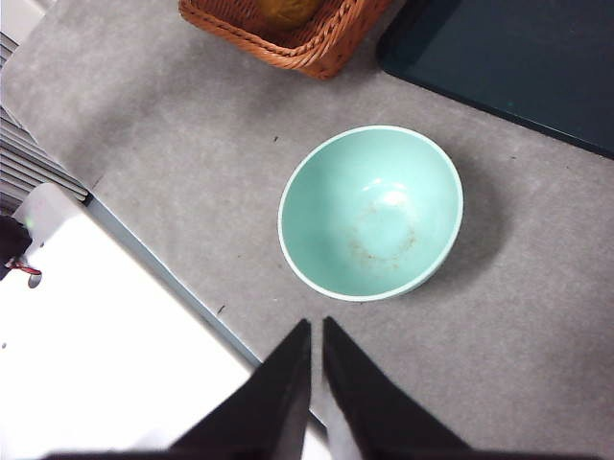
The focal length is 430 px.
Q1. How far from the camera would you say the bowl at pixel (369, 212) is? A rough figure will do. Answer in a sentence.
A1. From the viewpoint of this photo, the bowl at pixel (369, 212) is 325 mm away.

Q2. From the camera's viewpoint, is the plate at pixel (518, 57) closer in than the spot at (98, 45)?
A2. yes

Q3. Please determine whether the spot at (281, 365) is closer to the camera than the spot at (428, 97).
A3. yes

Q4. which one is more distant the spot at (80, 262) or the spot at (349, 203)
Answer in a sentence.
A4. Between the spot at (80, 262) and the spot at (349, 203), the one lying at greater depth is the spot at (80, 262).

Q5. Give the depth of the spot at (484, 169) relative to the camera. A rough figure will do. Answer in a sentence.
A5. The photo places the spot at (484, 169) at a depth of 310 mm.

Q6. What's the range from the camera to the spot at (224, 239)? A rough figure will do. Answer in a sentence.
A6. The estimated depth of the spot at (224, 239) from the camera is 377 mm.

